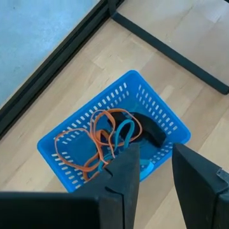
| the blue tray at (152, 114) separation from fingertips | 7.2 inches |
